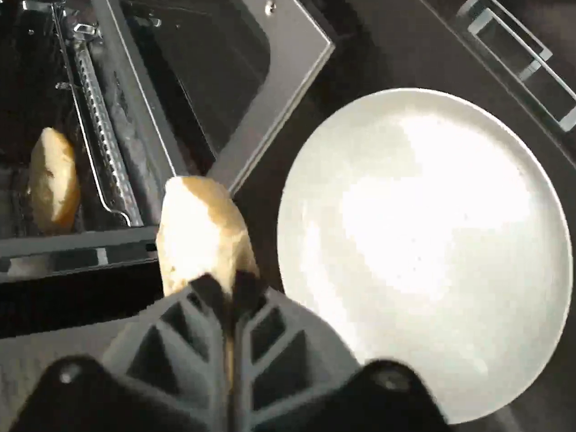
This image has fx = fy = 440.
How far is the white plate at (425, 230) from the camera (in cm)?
24.5
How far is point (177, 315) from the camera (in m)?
0.10
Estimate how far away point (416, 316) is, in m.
0.24
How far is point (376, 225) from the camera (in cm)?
26.4
